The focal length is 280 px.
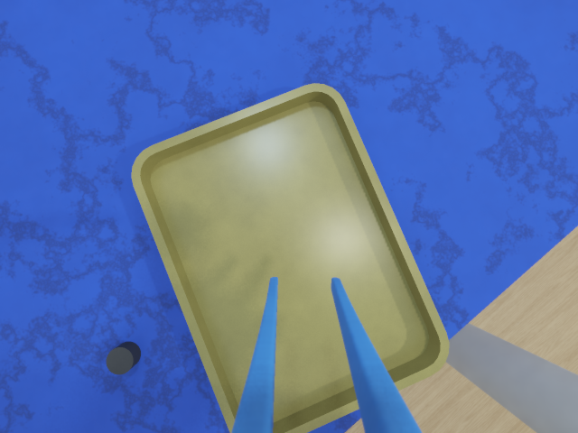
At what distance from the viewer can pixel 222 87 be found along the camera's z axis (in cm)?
25.9

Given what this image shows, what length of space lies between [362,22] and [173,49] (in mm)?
182

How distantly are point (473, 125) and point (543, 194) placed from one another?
91 mm

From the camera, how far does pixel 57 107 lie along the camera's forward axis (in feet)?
0.832

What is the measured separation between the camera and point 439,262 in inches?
9.98

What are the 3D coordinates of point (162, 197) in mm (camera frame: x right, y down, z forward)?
(-114, -17, 248)

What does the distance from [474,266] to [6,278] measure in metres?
0.419

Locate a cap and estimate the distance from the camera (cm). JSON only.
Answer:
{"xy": [123, 357], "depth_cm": 22.8}

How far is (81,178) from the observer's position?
9.84 inches

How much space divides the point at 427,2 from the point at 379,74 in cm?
8.8

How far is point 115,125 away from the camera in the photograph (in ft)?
0.833

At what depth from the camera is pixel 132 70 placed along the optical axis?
0.257 metres

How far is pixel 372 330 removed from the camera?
245 mm

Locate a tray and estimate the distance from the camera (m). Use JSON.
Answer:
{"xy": [296, 228], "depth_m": 0.249}

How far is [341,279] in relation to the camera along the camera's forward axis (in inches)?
9.73

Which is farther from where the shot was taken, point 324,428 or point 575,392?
point 575,392

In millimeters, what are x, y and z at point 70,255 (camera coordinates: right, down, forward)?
(-194, 35, 245)

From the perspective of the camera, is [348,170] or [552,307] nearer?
[348,170]
